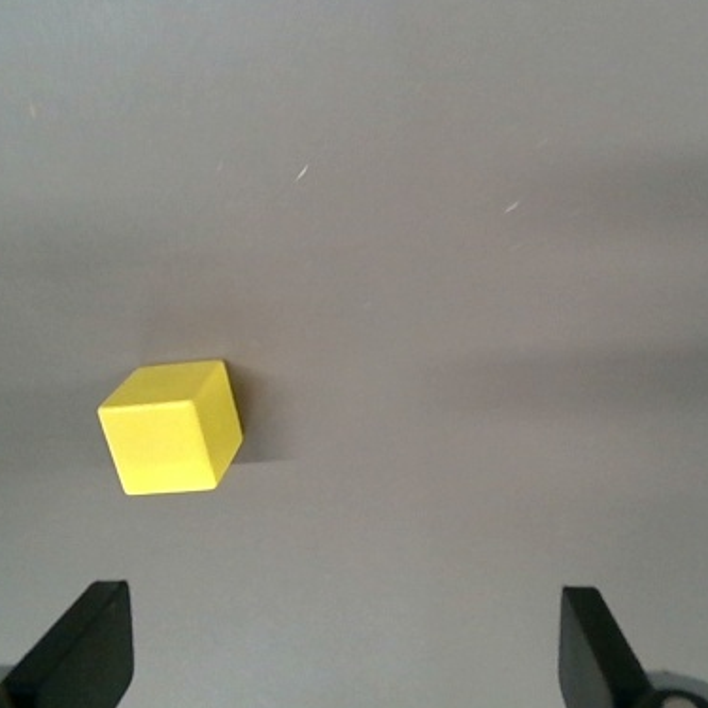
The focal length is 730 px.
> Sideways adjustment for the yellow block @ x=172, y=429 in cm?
That's 9.3 cm to the left.
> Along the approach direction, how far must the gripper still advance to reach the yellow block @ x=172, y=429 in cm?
The yellow block @ x=172, y=429: 17.7 cm.
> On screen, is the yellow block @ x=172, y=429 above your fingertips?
Yes.
